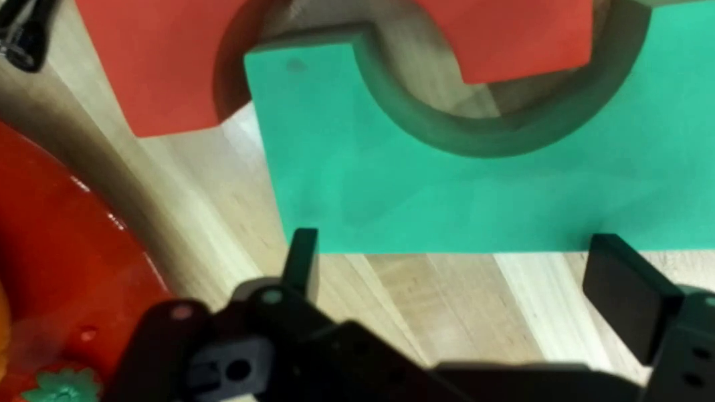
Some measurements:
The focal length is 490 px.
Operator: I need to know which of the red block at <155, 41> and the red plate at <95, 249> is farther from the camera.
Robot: red plate
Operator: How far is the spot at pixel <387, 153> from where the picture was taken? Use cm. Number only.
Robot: 15.7
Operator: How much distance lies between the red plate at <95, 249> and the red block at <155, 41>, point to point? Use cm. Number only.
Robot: 13.7
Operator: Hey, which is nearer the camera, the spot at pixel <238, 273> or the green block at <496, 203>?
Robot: green block at <496, 203>
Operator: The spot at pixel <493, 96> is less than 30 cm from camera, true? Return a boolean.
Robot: true
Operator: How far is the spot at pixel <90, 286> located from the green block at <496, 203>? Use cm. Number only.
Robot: 22.5
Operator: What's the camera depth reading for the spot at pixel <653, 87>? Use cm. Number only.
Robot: 13.4
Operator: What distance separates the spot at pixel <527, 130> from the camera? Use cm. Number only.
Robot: 16.4
